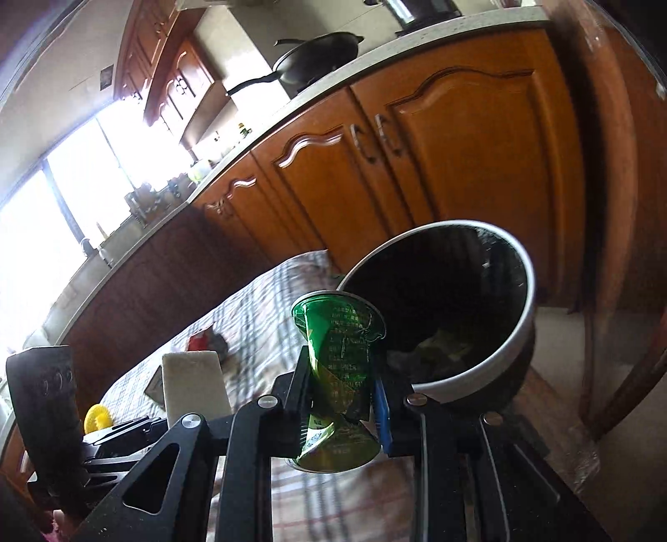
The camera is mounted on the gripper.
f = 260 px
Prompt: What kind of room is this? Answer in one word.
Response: Kitchen

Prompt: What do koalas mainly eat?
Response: Eucalyptus leaves

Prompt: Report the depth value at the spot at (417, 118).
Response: 43.6 cm

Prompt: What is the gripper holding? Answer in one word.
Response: Can

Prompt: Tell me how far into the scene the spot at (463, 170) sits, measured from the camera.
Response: 46.7 cm

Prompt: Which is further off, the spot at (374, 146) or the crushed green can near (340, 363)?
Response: The spot at (374, 146)

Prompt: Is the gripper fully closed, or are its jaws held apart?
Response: Its jaws are held apart by the object between them.

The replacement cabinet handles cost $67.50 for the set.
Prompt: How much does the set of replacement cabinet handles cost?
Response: The set costs $67.50.

